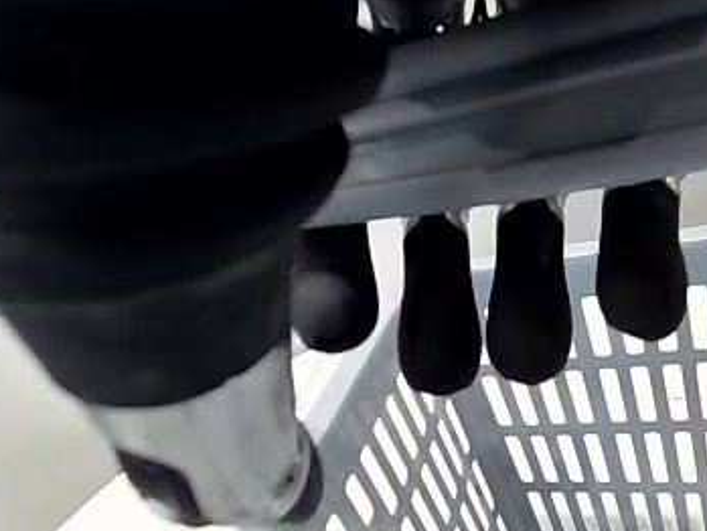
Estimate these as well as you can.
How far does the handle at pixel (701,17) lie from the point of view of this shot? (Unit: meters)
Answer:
Its depth is about 0.076 m.
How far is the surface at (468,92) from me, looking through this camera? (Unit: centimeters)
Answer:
About 8.4 cm from the camera.
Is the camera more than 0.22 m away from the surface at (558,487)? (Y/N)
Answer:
Y
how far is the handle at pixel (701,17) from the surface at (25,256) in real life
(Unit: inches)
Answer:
It comes to 3.3 in.
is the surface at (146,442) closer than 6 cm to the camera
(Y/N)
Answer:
N
